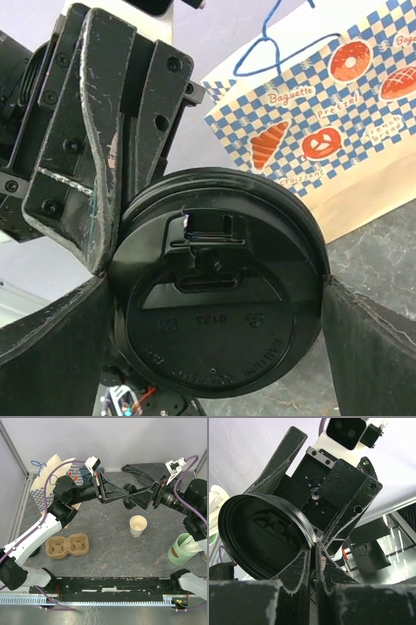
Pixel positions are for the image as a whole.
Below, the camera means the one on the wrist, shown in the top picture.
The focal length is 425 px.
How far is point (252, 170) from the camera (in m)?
0.569
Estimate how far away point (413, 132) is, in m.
0.550
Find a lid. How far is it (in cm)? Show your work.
Pixel: (218, 295)
Endpoints: (202, 398), (230, 170)
Apparent span = √((230 - 202)² + (398 - 170)²) = 230 px
Actual span ≈ 8.5 cm
Depth = focal length × actual span / apparent span = 425 × 8.5 / 230 = 15.7 cm
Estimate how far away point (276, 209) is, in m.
0.145
